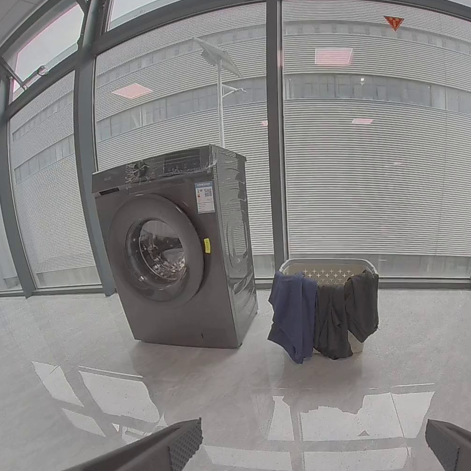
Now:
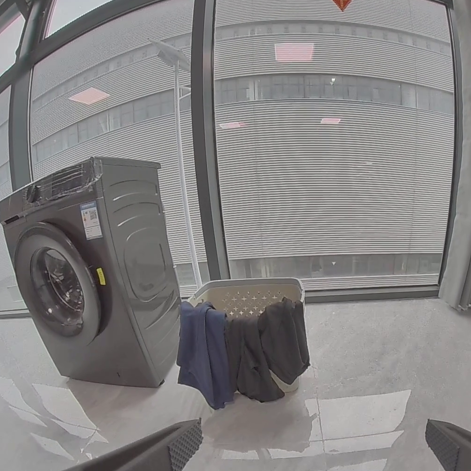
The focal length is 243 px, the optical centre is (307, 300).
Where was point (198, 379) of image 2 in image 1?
[288, 334]
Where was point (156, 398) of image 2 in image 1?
[238, 356]
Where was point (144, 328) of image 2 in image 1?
[233, 295]
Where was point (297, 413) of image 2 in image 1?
[364, 368]
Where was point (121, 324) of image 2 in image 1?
[216, 290]
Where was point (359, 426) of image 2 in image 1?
[416, 379]
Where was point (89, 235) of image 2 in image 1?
[201, 210]
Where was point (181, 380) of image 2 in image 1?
[270, 336]
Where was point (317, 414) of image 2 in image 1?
[381, 369]
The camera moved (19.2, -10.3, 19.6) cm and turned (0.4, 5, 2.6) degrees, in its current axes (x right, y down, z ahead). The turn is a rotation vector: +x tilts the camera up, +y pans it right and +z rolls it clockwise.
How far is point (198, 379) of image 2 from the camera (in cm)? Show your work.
Same point in image 1: (288, 334)
Lens distortion: too large to triangulate
Depth by eye: about 68.5 cm
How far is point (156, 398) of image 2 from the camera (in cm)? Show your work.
Same point in image 1: (238, 356)
Lens distortion: too large to triangulate
Depth by eye: about 79.3 cm
